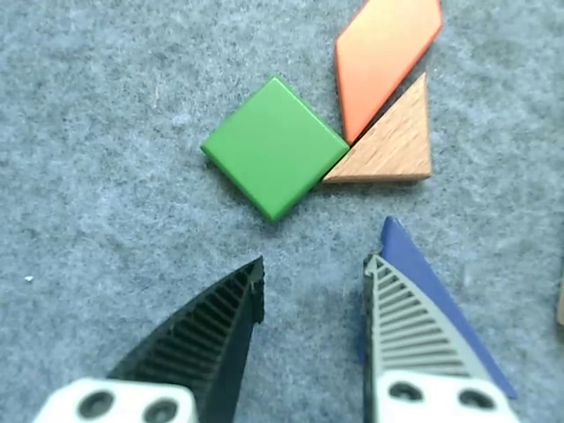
What's the minimum gripper opening that fits around the green square?
[1] 3.4 cm [2] 6.2 cm
1

Range to the orange parallelogram seen at (381, 46)?
[1] 13.0 cm [2] 20.1 cm
1

What's the depth of the dark blue triangle seen at (400, 251) in this frame?
[1] 12.4 cm [2] 3.4 cm [3] 1.8 cm [4] 6.5 cm
1

